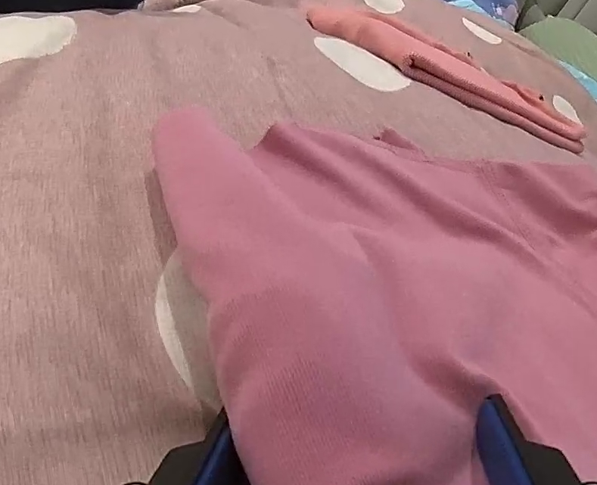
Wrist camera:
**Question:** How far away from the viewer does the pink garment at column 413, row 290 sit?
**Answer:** roughly 5.1 in

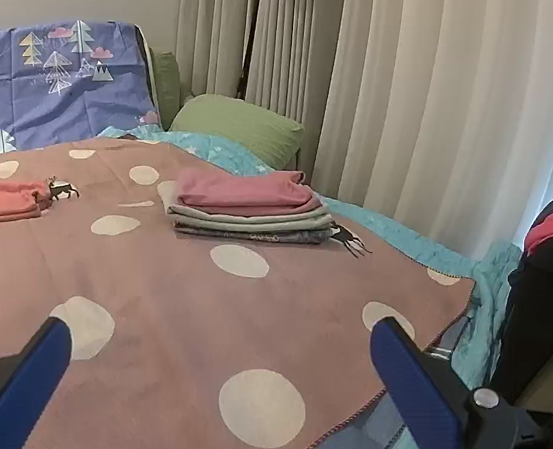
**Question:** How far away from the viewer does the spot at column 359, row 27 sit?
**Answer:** roughly 38.1 in

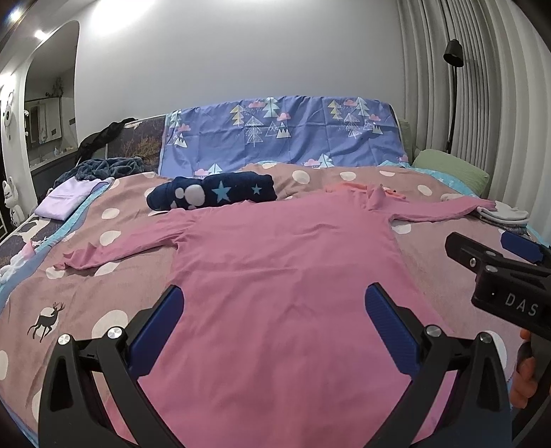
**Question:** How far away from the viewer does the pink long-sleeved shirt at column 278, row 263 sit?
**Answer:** roughly 13.1 in

